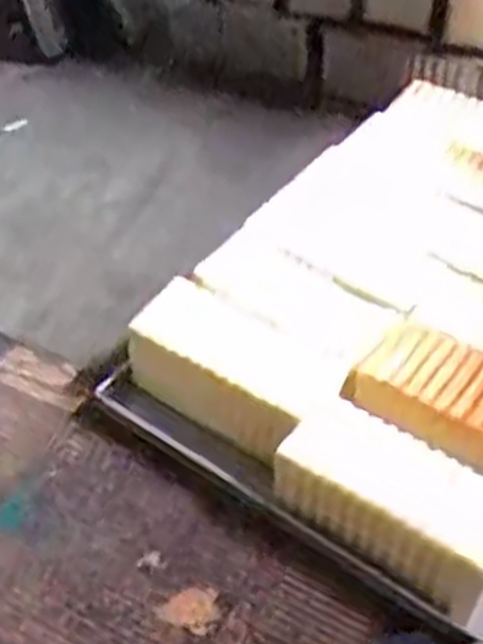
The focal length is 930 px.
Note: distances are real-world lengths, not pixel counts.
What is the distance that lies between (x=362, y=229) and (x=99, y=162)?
22.31 inches

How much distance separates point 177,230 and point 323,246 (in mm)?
208

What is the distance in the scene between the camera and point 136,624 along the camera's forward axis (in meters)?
0.714

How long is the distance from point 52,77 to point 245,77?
0.924 feet

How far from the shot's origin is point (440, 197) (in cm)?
97.2

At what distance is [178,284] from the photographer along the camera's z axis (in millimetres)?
880

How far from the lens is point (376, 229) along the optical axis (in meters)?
0.940

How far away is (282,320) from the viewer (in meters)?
0.869

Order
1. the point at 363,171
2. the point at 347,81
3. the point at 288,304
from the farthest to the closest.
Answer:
the point at 347,81, the point at 363,171, the point at 288,304

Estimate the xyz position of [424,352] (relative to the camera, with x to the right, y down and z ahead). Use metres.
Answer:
(0.159, 0.028, 0.824)

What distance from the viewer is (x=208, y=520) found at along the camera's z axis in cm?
77.3

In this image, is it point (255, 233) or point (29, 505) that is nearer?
point (29, 505)

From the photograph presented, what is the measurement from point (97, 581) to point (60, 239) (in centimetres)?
41.3

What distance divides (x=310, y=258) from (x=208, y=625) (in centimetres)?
37.1

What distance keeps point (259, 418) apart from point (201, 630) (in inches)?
7.37

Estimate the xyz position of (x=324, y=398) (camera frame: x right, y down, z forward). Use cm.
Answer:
(6.9, 6.4, 77.5)

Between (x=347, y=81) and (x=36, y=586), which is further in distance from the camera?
(x=347, y=81)

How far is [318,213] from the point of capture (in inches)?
37.10

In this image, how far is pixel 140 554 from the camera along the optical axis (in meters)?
0.756

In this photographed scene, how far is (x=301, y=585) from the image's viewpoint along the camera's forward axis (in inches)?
28.75

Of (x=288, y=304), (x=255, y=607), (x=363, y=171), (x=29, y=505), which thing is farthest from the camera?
(x=363, y=171)

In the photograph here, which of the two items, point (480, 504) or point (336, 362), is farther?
point (336, 362)

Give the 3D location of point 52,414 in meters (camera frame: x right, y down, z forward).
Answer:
(-0.178, 0.087, 0.866)
